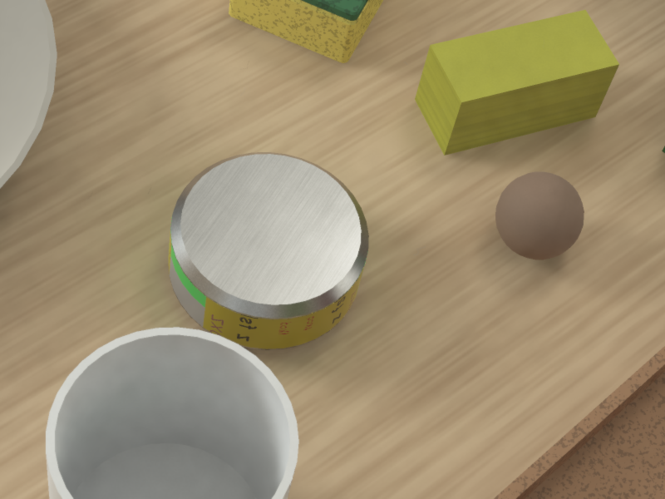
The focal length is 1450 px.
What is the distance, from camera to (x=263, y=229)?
0.616 metres

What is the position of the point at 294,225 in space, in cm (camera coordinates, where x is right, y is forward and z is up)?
(-1.6, 61.9, 1.0)

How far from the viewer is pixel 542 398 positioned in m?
0.629

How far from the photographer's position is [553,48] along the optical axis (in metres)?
0.687

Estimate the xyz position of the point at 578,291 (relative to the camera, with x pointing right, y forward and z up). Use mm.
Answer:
(112, 662, -19)

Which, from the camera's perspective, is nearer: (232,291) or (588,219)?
(232,291)

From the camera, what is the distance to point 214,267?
60.2 centimetres

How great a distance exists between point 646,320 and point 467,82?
0.135m

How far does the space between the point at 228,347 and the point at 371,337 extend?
13.0 centimetres

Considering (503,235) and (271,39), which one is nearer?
(503,235)

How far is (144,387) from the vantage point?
21.50 inches

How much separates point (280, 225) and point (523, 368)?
0.406ft

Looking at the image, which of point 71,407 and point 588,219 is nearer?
point 71,407

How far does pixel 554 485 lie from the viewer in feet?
1.981

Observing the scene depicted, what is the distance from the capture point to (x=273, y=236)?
2.016 feet

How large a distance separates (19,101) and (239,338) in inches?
5.92

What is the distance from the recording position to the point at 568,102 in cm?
69.8
